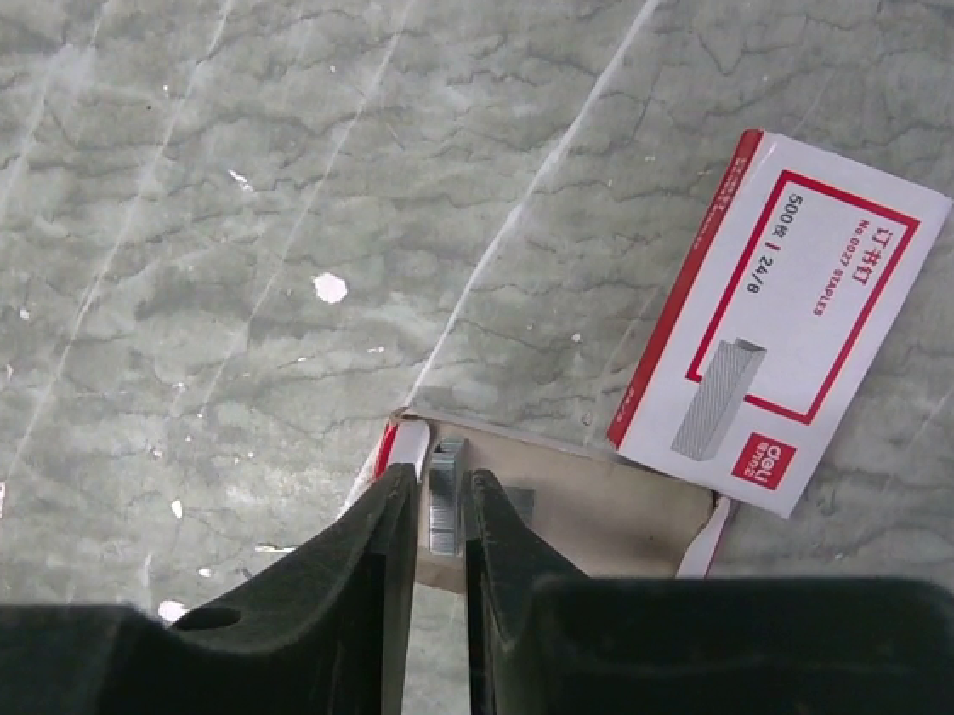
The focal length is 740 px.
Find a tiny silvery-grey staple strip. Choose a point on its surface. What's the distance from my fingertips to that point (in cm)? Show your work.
Where the fingertips would meet: pixel (438, 488), depth ≈ 14.9 cm
Tiny silvery-grey staple strip: pixel (737, 356), depth ≈ 14.4 cm
Ahead = object depth − fingertip depth = 14.4 − 14.9 = -0.5 cm
Right of the fingertips ≈ 5.9 cm
Down from the fingertips ≈ -2.6 cm
Straight-line distance = √(ahead² + right² + down²) = √((-0.5)² + 5.9² + (-2.6)²) = 6.5 cm
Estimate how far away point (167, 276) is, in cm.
16.8
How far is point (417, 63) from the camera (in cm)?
15.1
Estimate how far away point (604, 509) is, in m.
0.160
